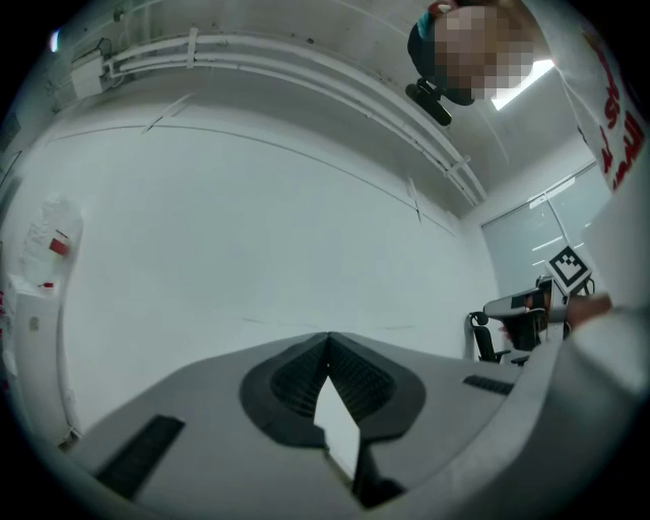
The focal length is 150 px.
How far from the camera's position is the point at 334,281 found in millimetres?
734

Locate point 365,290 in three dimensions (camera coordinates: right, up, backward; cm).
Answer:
(21.1, -16.8, -78.9)

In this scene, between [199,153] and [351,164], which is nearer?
[199,153]

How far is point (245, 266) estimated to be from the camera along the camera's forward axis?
23.12 inches

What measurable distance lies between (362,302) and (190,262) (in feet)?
2.627

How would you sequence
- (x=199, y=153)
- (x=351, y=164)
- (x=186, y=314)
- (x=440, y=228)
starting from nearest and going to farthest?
(x=186, y=314), (x=199, y=153), (x=351, y=164), (x=440, y=228)

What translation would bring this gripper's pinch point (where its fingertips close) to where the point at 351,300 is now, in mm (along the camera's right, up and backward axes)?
(124, -149, -630)

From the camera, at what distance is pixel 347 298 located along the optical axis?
73.6 centimetres

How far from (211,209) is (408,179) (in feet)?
6.239

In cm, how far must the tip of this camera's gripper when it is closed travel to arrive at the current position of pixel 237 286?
56.8

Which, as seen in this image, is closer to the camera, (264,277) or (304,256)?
(264,277)

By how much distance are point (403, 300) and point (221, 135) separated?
1583 mm

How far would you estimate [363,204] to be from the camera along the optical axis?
3.294 feet

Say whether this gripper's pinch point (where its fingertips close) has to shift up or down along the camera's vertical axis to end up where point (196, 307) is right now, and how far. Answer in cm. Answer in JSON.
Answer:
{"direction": "down", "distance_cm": 12.6}

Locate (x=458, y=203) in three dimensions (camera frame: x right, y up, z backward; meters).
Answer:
(2.298, 0.965, -2.067)

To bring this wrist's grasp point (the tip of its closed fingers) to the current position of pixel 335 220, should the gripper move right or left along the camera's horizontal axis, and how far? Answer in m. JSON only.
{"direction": "right", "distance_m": 0.051}

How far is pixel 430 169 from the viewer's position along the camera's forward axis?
2014mm

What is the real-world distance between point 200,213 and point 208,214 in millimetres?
39

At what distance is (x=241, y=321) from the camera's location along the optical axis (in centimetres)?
51.8

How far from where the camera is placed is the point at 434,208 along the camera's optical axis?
1.616m

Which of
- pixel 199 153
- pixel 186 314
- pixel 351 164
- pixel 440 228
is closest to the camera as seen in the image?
pixel 186 314

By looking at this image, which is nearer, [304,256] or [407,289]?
[304,256]

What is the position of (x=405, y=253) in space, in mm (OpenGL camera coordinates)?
(584, 44, -1038)

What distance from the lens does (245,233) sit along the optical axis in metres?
0.626

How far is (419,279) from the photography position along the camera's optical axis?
1.023 m

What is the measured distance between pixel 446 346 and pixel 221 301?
156.3cm

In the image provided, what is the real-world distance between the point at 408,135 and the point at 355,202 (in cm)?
101.2
